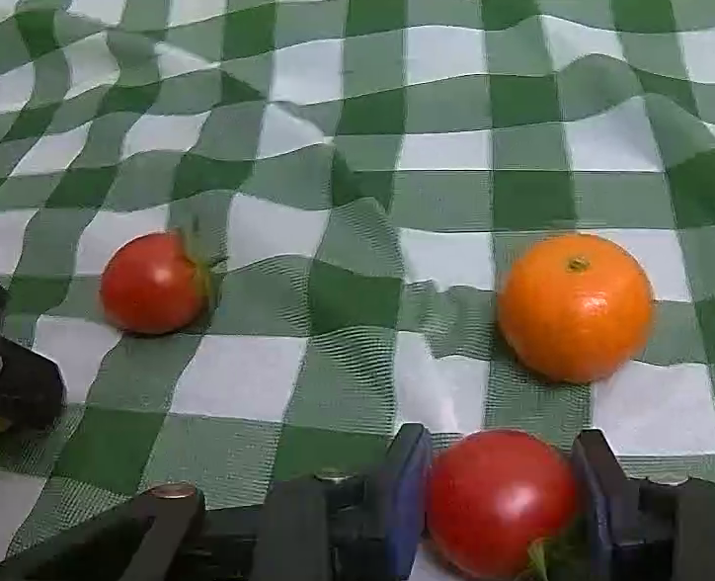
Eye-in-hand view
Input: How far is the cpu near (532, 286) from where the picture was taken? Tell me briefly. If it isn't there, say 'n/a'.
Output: n/a
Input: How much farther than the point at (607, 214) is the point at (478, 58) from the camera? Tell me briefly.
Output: With the point at (607, 214) set to zero depth, the point at (478, 58) sits at 2.3 inches.
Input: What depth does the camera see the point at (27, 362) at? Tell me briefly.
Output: Along the camera's viewing axis, the point at (27, 362) is 6.7 inches out.
